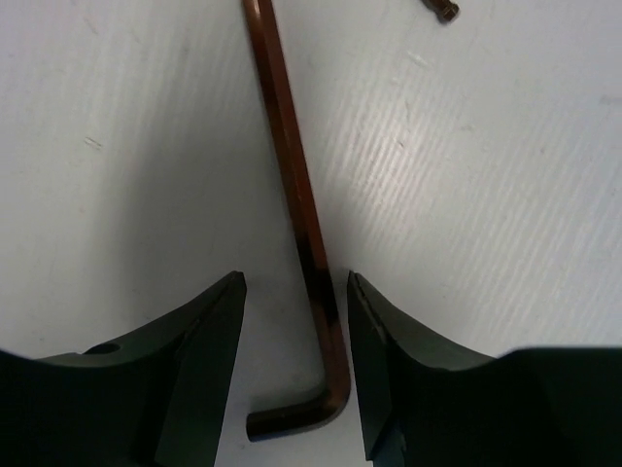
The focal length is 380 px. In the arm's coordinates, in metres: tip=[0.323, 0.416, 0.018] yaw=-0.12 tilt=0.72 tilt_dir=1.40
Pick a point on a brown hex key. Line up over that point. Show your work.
Brown hex key: at (312, 413)
Where the gripper would land: (295, 281)
Error right in the image ≈ 0.008 m
Error up in the image ≈ -0.057 m
Image right, in the arm's axes = (cos(yaw), sin(yaw)) = (cos(-0.12), sin(-0.12)) = (0.993, -0.120)
Image up, in the arm's axes = (-sin(yaw), cos(yaw)) = (0.120, 0.993)
Move = error right * image right + error up * image up = 0.008 * (0.993, -0.120) + (-0.057) * (0.120, 0.993) = (0.001, -0.058) m
New position = tip + move = (0.323, 0.416) + (0.001, -0.058) = (0.324, 0.358) m
Length of the move = sqrt(0.001^2 + (-0.058)^2) = 0.058 m
Already lined up (within 0.02 m)? 0.058 >= 0.02, so no
